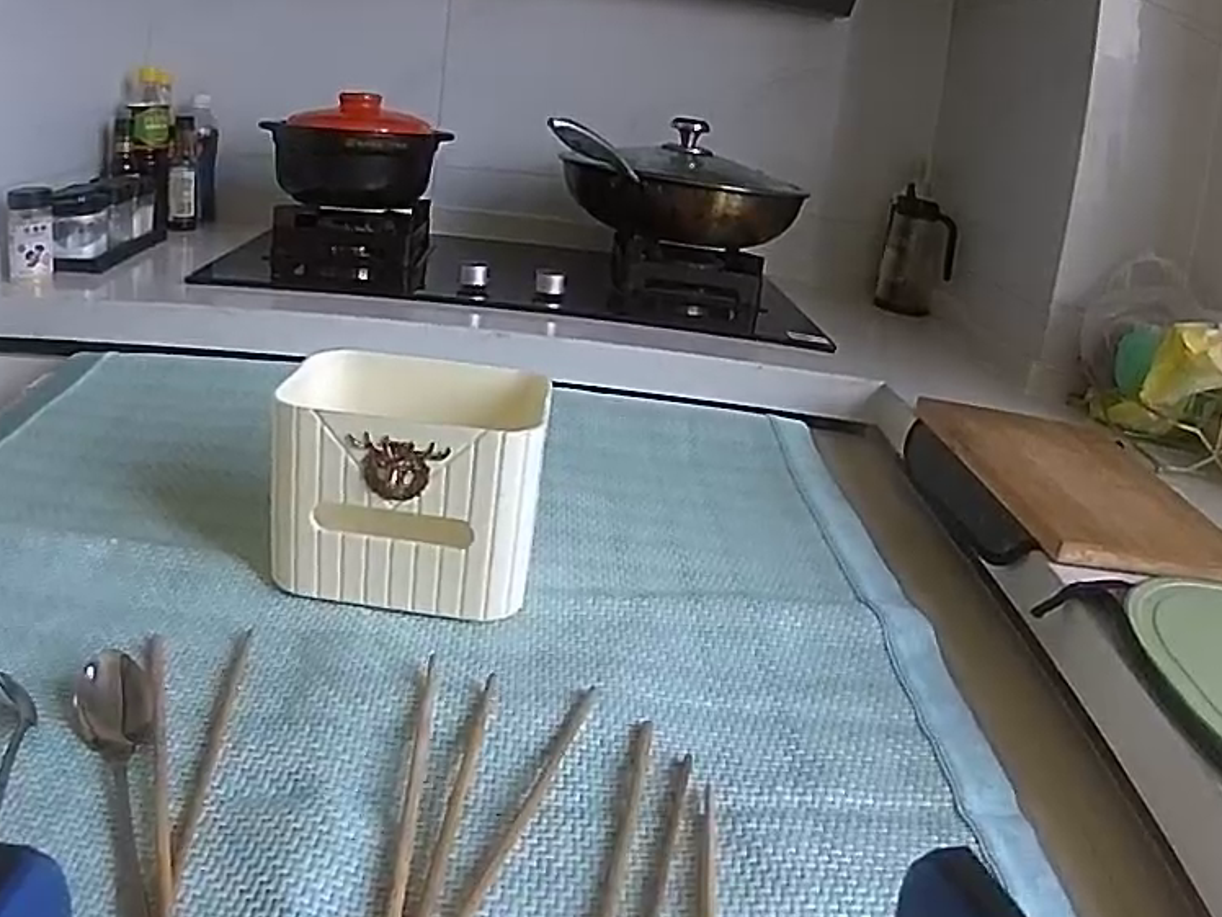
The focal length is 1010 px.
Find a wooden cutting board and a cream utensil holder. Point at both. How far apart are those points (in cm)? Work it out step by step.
Wooden cutting board: pixel (1080, 494), depth ≈ 70.1 cm
Cream utensil holder: pixel (399, 465), depth ≈ 57.6 cm
Offset across the image ≈ 52.7 cm
Depth offset = 70.1 - 57.6 = 12.5 cm
Distance = √(offset across the image² + depth offset²) = √(52.7² + 12.5²) = 54.2 cm
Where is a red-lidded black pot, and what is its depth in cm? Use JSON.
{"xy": [363, 156], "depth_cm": 117.0}
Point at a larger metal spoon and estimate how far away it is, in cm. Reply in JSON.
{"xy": [108, 708], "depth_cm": 48.1}
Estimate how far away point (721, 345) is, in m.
1.059
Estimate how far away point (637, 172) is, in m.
1.091
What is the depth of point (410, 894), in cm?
41.2
